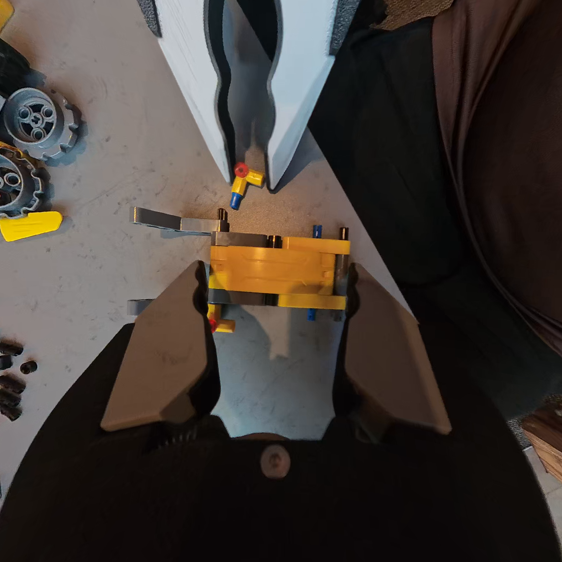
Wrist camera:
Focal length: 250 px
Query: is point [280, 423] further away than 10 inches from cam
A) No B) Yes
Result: A
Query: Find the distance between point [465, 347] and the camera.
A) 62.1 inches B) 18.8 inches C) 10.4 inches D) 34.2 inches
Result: C
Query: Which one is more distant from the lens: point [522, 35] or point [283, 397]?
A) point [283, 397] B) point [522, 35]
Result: B
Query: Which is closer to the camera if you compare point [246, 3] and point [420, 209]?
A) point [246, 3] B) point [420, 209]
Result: A
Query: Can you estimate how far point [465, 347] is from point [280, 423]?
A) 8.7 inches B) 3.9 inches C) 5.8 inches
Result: A
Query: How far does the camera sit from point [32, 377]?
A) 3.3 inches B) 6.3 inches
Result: B
